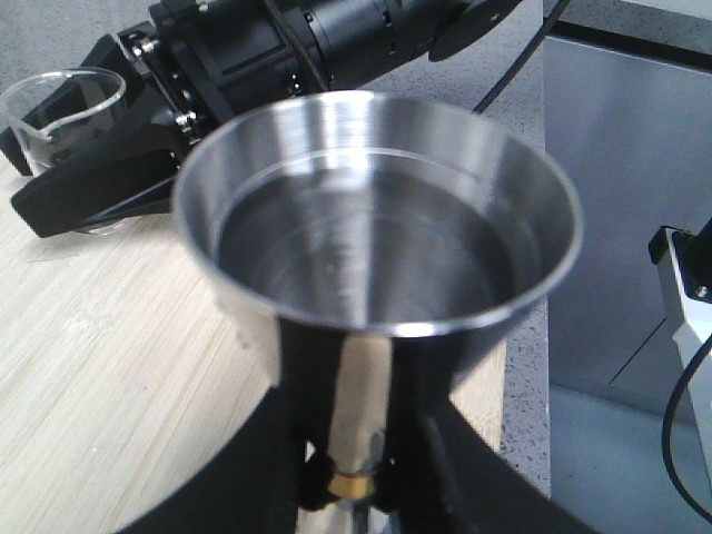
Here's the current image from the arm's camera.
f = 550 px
I'm trying to figure out if pixel (146, 295) or pixel (43, 422) is closer to the camera. Which? pixel (43, 422)
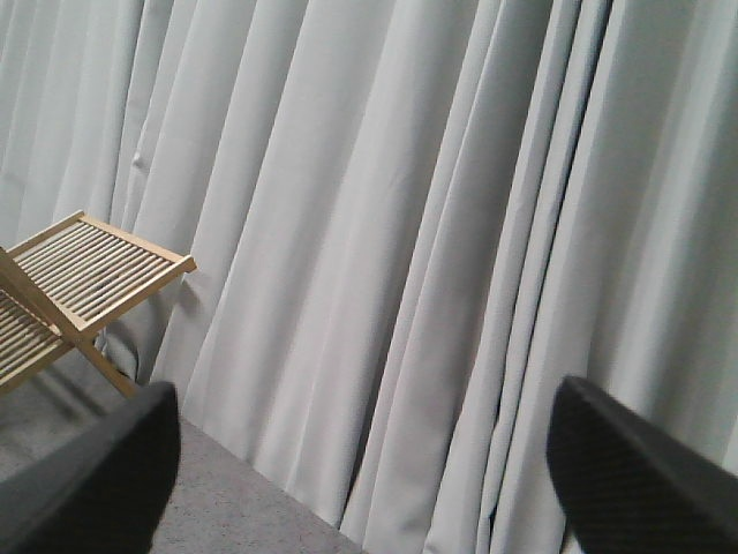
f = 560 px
I'm trying to figure out if pixel (256, 502) or pixel (564, 52) is closer to the camera. Which? pixel (564, 52)
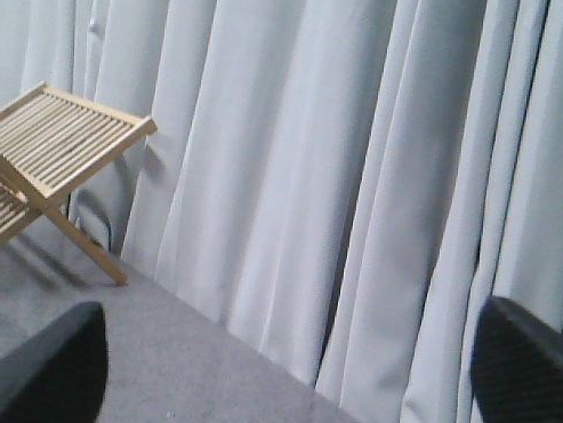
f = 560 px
I'm trying to figure out if pixel (460, 301) or pixel (19, 164) is closer to the camera. Which? pixel (460, 301)
